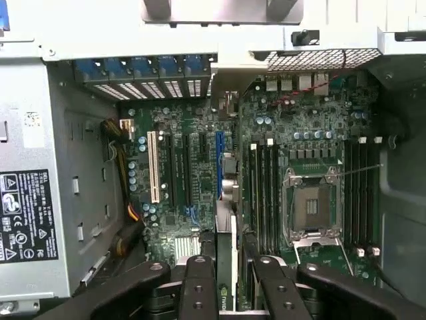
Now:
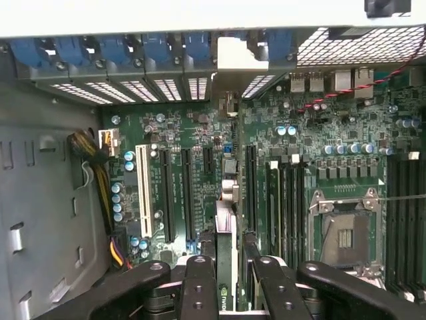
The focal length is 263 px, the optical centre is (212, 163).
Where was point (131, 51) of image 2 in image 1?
[150, 63]
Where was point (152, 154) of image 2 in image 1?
[160, 138]
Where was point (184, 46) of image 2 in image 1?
[184, 60]
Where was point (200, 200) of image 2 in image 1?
[196, 175]
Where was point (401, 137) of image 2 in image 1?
[354, 126]
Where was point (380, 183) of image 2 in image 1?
[339, 162]
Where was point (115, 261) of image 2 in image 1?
[131, 219]
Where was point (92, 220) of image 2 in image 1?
[114, 188]
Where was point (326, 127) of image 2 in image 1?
[295, 118]
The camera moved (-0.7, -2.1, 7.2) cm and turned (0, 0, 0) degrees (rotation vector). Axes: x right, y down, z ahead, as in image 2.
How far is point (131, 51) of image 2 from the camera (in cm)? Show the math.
Match in image 1: (150, 63)
Lens distortion: small
With the camera's turn undone = (150, 63) rotated by (0, 0, 0) degrees = (150, 63)
Parallax in x = 150 - 131 = 19 px
Pixels from centre = 150 - 212 = -62 px
Depth = (focal length * move right - pixels from centre * move ahead) / parallax = (263 * (-0.7) - (-62) * 7.2) / 19 = (-184.1 - (-446.4)) / 19 = 262.3 / 19 = 13.8 cm
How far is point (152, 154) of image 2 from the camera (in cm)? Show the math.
Match in image 1: (160, 138)
Lens distortion: small
With the camera's turn undone = (160, 138) rotated by (0, 0, 0) degrees = (160, 138)
Parallax in y = 138 - 154 = -16 px
Pixels from centre = 138 - 163 = -25 px
Depth = (focal length * move down - pixels from centre * move ahead) / parallax = (263 * (-2.1) - (-25) * 7.2) / (-16) = (-552.3 - (-180)) / (-16) = -372.3 / (-16) = 23.3 cm
